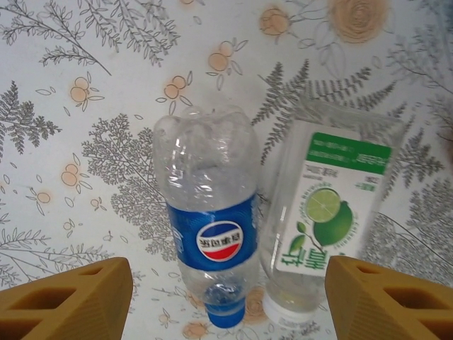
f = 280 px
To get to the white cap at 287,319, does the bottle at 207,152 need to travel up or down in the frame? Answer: down
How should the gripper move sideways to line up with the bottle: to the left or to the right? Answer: left
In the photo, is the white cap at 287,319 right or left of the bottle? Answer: right
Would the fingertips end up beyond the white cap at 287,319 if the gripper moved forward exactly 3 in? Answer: yes
